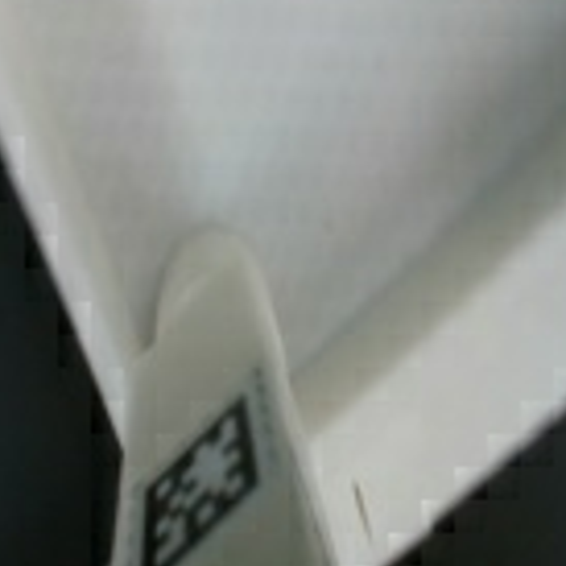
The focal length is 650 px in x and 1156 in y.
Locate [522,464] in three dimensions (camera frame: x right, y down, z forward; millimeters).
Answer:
(74, 32, 209)

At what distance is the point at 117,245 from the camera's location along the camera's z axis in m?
0.177

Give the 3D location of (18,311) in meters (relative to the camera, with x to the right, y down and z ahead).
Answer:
(-0.074, 0.004, 0.178)

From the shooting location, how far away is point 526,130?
18.8cm

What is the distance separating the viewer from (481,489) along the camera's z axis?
20.8cm

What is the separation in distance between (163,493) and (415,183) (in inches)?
4.42

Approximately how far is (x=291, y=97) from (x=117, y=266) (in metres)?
0.054

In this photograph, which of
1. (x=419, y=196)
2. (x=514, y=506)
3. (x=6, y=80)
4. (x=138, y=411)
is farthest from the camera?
(x=514, y=506)

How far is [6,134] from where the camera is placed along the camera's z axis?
0.464 feet

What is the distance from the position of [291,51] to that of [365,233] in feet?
0.118

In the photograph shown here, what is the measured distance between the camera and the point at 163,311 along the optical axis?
167mm

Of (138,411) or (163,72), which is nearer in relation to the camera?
(138,411)

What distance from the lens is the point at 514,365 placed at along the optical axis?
0.170 metres

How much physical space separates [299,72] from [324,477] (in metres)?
0.061

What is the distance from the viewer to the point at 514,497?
0.691 feet

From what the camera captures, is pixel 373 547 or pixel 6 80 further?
pixel 373 547

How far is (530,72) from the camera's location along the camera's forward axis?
18.5cm

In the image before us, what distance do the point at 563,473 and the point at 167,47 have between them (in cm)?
14.2

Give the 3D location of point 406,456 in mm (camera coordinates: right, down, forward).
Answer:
(32, 25, 171)

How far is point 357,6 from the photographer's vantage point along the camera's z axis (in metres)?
0.175

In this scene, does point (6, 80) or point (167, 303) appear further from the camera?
point (167, 303)

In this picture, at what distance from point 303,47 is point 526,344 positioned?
71mm

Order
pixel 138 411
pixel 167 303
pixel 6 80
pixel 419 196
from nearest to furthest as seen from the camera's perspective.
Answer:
pixel 138 411 → pixel 6 80 → pixel 167 303 → pixel 419 196
